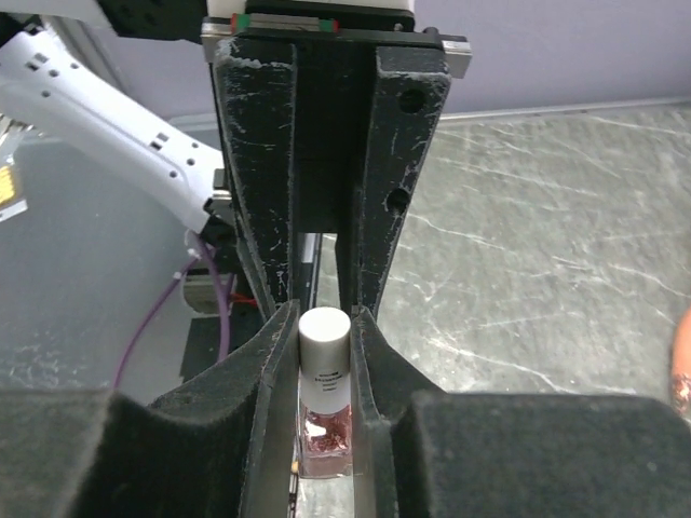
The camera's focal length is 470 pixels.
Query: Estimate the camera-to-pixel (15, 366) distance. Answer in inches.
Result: 20.1
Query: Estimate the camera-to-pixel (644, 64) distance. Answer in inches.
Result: 23.7
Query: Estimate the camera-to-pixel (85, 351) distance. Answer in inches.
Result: 20.0
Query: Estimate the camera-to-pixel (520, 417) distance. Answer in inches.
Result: 1.3
